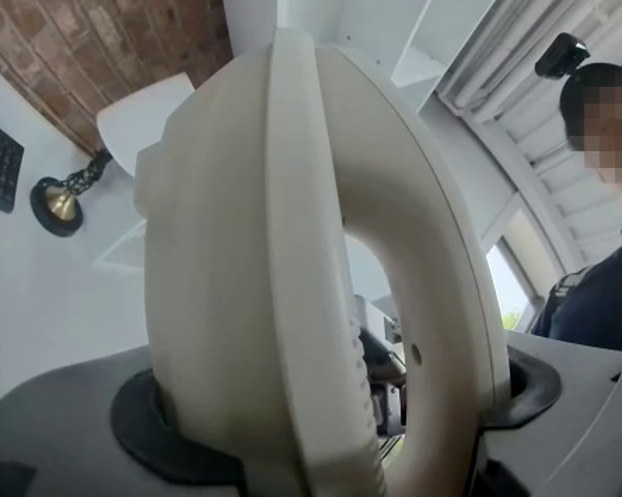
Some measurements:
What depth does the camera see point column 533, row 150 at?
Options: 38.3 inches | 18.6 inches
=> 38.3 inches
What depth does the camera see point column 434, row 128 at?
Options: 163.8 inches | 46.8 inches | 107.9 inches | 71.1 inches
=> 46.8 inches
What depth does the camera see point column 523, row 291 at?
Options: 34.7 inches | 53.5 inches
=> 53.5 inches
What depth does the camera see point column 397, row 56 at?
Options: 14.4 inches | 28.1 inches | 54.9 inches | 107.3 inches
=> 14.4 inches
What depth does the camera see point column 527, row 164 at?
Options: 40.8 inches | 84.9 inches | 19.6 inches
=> 40.8 inches
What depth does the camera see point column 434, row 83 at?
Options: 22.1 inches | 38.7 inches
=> 22.1 inches
